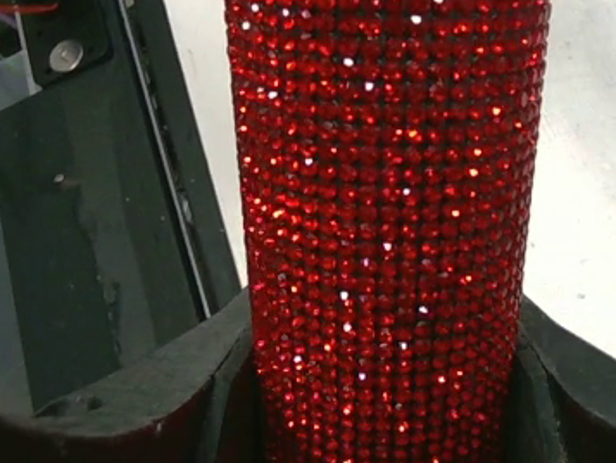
> Relative to the camera, is point column 18, row 69 farther off than point column 309, row 413?
yes
> How far into the scene is point column 326, row 239, counting from the camera? No need to be exact. Spell it out.
seventy-nine millimetres
> Which of these is closer to the viewer: point column 525, row 106 or point column 132, row 189?
point column 525, row 106
> Give me the depth of point column 202, row 97. No need to be exact. Spell it out.
five hundred thirty-three millimetres
